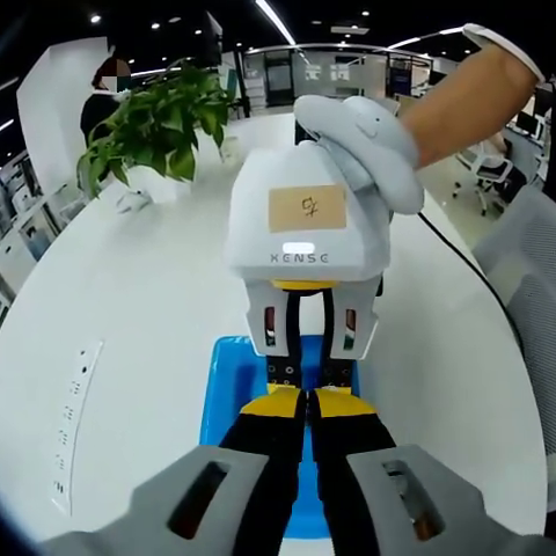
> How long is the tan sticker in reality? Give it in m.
0.026 m or so.
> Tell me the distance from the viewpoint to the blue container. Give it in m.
0.223 m.
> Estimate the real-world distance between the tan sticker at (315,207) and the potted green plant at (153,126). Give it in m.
Estimated: 0.469 m.
